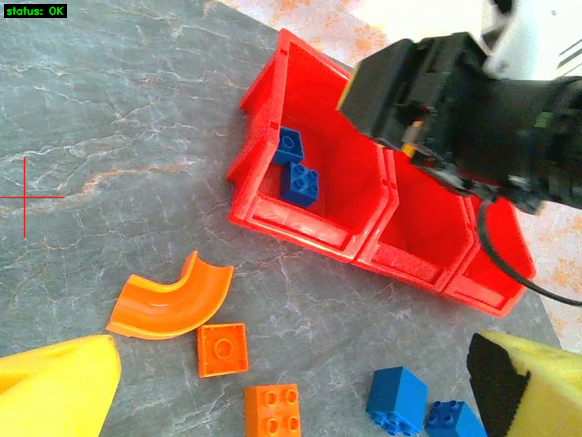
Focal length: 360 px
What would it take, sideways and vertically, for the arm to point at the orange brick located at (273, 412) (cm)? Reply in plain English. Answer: To face the orange brick located at (273, 412) head-on, the hand should translate 1 centimetre to the left and 14 centimetres down.
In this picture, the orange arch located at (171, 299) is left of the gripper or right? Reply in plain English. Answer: In the photo, the orange arch located at (171, 299) is found to the left of the gripper.
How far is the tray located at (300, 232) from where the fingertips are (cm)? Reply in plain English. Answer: The separation between the fingertips and the tray located at (300, 232) measures 20 centimetres.
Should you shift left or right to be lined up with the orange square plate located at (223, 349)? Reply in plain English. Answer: Horizontally, the orange square plate located at (223, 349) is offset from the gripper to the left.
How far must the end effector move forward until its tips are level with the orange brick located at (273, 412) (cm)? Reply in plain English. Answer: The forward offset of the orange brick located at (273, 412) from the gripper's fingertips along the approach axis is 8 centimetres.
